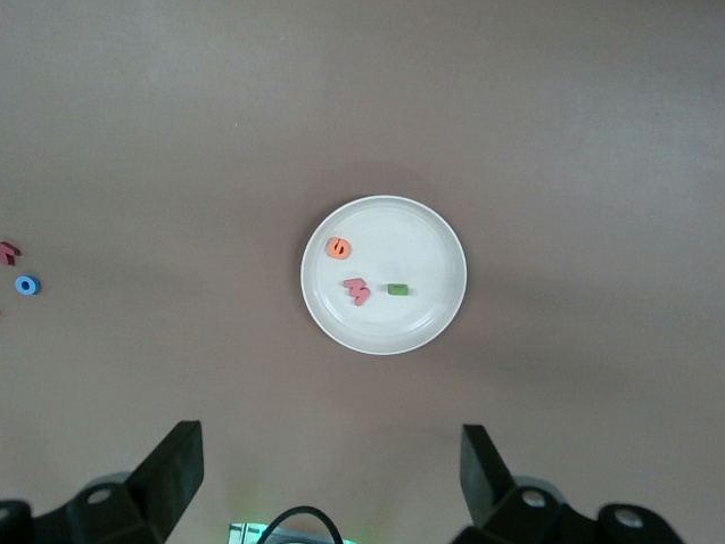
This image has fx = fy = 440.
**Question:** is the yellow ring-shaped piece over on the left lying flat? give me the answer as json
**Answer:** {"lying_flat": true, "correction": "the ring-shaped piece on the left is blue, not yellow"}

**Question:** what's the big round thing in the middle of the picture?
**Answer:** it's a white plate.

**Question:** Please tell me the depth of the surface at (337,95) as seen from the camera.
**Answer:** I'd estimate 50 centimetres.

**Question:** Which of these two is further from the camera: the surface at (464,429), the beige plate at (419,244)?
**Answer:** The beige plate at (419,244) lies farther out.

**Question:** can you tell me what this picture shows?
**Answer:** a white plate with a few small colourful pieces on it sits on a plain greyish-brown surface, with a couple more pieces off to the left and black gripper parts along the bottom.

